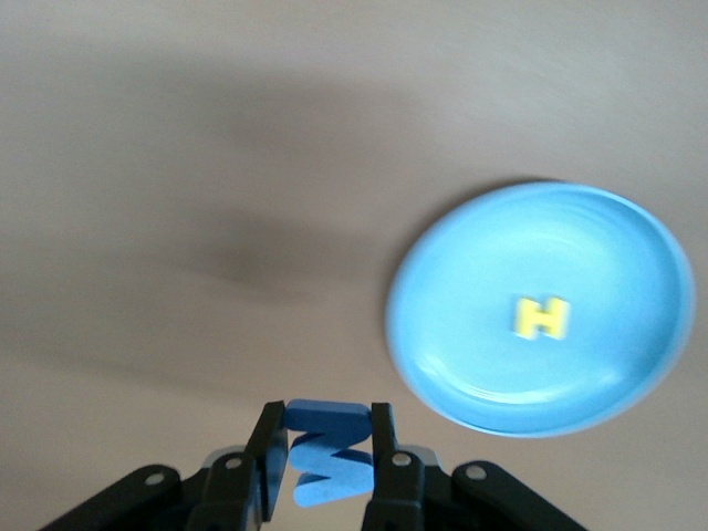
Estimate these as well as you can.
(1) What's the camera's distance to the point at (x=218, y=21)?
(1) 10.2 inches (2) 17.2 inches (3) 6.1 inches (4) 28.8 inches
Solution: 1
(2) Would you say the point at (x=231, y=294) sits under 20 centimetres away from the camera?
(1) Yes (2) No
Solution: 2
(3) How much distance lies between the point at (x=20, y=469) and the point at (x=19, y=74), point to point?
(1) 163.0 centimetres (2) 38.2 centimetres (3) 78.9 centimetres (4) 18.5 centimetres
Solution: 2
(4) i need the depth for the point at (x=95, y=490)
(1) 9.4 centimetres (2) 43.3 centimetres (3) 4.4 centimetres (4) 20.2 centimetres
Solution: 2
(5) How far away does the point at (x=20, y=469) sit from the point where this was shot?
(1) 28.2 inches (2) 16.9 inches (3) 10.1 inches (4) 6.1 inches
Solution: 2
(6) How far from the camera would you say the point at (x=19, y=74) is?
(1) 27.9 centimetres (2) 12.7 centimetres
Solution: 1
